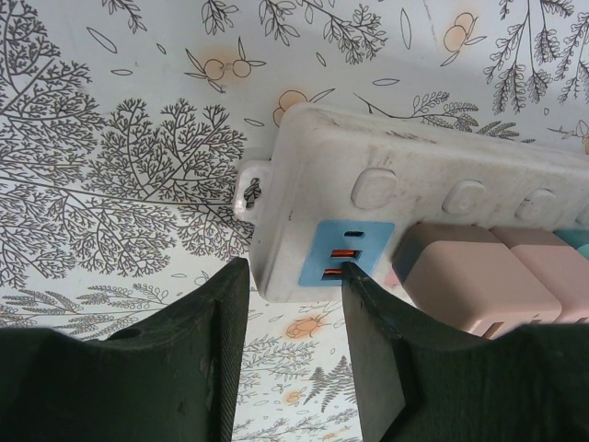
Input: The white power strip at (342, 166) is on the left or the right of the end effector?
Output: Right.
